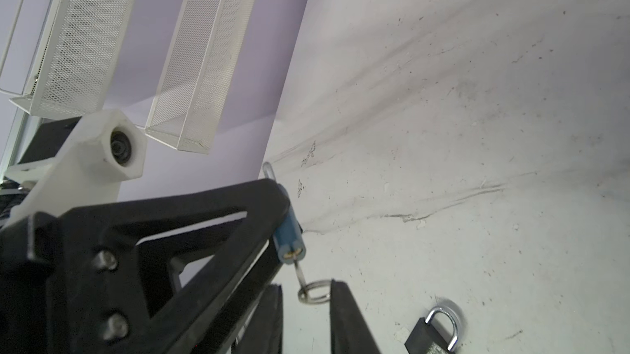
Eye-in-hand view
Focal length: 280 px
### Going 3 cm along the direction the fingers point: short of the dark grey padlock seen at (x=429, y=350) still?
yes

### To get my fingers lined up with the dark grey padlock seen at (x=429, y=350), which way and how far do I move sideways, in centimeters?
right: 10.2 cm

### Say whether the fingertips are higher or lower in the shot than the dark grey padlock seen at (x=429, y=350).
higher

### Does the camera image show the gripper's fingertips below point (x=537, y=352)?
no

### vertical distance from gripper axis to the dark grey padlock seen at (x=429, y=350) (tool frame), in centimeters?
down: 15.1 cm

